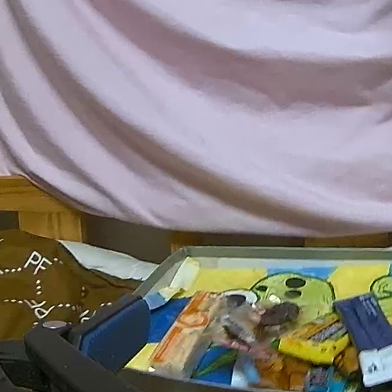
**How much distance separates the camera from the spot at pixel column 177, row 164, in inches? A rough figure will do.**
about 22 inches

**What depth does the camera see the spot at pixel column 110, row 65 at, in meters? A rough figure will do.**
about 0.59 meters

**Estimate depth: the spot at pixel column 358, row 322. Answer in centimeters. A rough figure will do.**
about 37 centimeters

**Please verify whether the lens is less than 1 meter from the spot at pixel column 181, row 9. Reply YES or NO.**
YES

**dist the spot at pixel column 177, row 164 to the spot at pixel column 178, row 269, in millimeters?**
about 133 millimeters

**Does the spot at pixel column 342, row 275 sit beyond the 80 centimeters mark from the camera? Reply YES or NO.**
NO

